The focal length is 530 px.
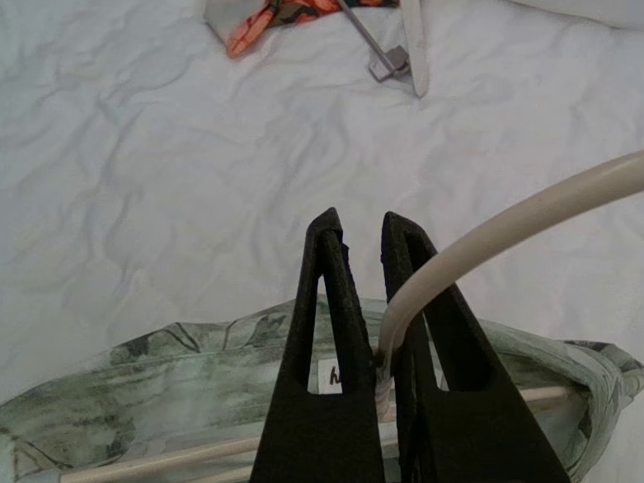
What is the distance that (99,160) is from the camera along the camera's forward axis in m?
0.61

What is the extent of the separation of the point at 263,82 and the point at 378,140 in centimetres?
16.5

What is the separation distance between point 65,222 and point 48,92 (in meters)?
0.19

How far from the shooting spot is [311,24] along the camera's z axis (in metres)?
0.70

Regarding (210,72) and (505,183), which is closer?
(505,183)

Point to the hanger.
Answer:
(540, 197)

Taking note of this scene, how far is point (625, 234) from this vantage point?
546 mm

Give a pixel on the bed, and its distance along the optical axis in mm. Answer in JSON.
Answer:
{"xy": [44, 157], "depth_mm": 608}

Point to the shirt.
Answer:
(169, 380)

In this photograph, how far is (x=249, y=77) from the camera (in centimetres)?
66.3

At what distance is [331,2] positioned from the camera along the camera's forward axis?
709mm

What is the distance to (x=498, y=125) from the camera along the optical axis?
24.32 inches

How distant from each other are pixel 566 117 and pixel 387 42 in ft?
0.79

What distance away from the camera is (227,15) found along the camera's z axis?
0.69m

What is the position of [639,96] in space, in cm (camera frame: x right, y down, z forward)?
(38.0, -17.4, 63.4)

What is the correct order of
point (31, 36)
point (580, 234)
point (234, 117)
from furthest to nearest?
point (31, 36) > point (234, 117) > point (580, 234)

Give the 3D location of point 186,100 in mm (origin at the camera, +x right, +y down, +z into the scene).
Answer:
(-163, -170, 645)

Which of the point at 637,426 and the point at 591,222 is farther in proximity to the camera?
the point at 591,222

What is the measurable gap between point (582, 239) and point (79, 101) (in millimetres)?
592

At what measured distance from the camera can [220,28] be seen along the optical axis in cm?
68.5
